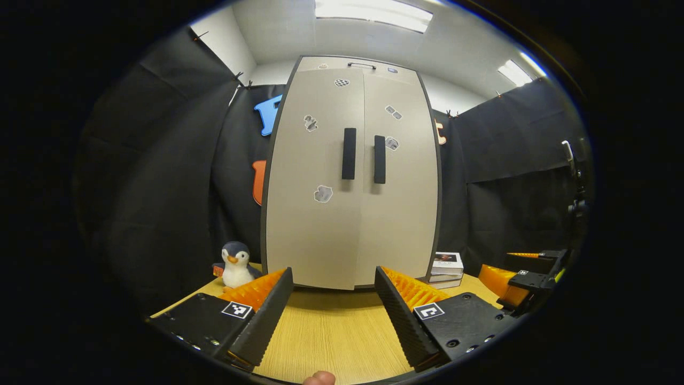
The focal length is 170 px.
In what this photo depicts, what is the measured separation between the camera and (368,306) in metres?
0.460

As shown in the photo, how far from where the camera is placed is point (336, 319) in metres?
0.386

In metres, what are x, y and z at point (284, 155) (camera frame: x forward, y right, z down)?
(0.407, -0.141, -0.114)

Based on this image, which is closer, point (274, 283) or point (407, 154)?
point (274, 283)

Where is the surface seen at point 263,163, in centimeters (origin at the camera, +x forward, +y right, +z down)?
(92.9, -45.5, -21.6)

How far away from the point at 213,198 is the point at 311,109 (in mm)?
774

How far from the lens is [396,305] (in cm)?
8.5

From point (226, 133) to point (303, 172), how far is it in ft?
2.773

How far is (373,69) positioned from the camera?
0.459m

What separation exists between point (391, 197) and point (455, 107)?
58.61 inches

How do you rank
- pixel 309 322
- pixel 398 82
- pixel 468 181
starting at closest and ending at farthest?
1. pixel 309 322
2. pixel 398 82
3. pixel 468 181

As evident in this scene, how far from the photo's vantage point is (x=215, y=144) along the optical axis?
74.5cm

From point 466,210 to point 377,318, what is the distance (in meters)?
1.100

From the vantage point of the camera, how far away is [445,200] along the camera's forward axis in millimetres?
1040

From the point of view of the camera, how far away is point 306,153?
0.399 metres

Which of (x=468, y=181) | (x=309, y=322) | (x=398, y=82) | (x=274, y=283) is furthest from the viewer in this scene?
(x=468, y=181)

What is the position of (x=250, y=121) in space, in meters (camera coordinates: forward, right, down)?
(0.921, -0.590, -0.552)

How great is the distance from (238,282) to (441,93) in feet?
6.646

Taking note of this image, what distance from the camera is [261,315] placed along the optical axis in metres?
0.065

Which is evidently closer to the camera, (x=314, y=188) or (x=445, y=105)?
(x=314, y=188)

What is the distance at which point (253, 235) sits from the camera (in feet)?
2.747

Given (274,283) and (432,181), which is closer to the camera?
(274,283)

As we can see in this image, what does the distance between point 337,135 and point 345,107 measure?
0.321 ft
